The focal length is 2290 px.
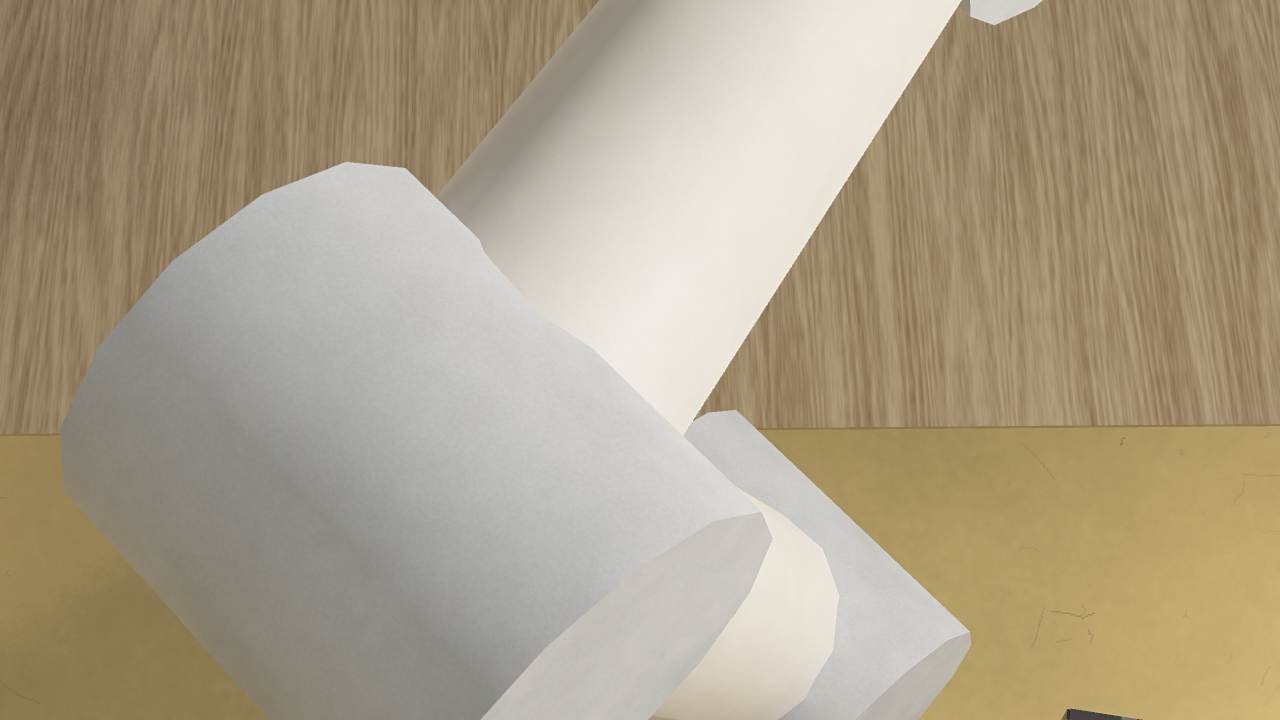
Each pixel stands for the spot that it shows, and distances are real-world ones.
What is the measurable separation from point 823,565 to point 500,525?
0.307 meters

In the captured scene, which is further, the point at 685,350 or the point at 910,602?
the point at 910,602

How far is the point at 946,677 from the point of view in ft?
2.531

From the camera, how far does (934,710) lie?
866 mm

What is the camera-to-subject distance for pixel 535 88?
53.6 centimetres

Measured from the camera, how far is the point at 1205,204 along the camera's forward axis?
5.817 feet

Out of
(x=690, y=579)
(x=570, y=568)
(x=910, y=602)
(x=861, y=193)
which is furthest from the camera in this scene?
(x=861, y=193)

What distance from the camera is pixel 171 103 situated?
1800 millimetres

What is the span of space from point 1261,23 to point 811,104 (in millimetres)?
1410

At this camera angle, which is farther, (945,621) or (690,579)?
(945,621)

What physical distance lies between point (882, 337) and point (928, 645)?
100.7cm

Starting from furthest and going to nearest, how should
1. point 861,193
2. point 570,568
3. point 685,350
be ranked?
1. point 861,193
2. point 685,350
3. point 570,568

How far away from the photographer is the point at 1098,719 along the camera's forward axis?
84.5 centimetres

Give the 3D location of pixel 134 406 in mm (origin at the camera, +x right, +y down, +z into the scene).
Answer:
(-99, 9, 446)

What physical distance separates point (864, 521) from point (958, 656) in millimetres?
148

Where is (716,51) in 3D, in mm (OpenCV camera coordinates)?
(18, -71, 528)

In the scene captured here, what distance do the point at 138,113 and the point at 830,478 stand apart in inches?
40.56

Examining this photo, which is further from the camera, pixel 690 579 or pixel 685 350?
pixel 685 350

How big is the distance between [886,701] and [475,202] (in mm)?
288

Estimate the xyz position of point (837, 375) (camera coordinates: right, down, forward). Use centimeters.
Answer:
(14.7, 1.2, 169.8)

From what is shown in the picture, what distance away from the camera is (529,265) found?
0.475 meters

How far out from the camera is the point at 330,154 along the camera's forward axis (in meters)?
1.780

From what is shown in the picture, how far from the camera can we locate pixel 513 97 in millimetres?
1808
